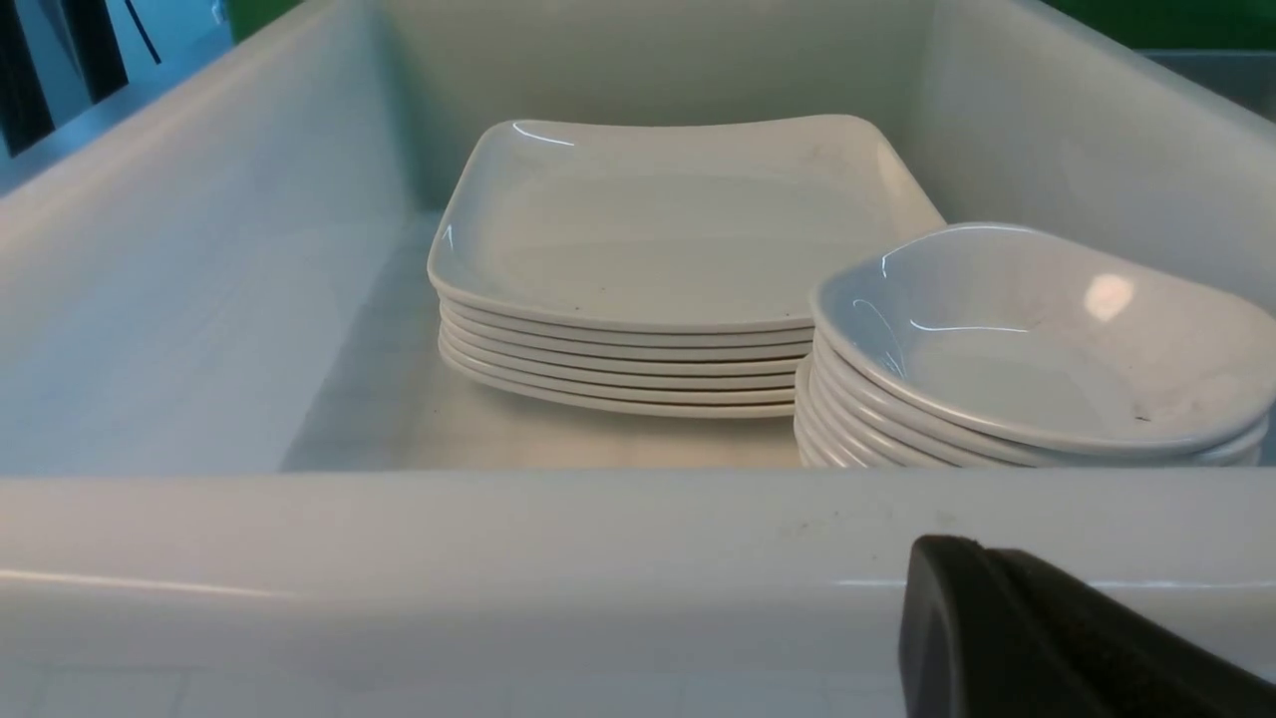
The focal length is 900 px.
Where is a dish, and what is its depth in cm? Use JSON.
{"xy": [738, 207], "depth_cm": 49.8}
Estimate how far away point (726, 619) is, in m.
0.136
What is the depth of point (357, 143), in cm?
50.2
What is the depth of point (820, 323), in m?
0.280
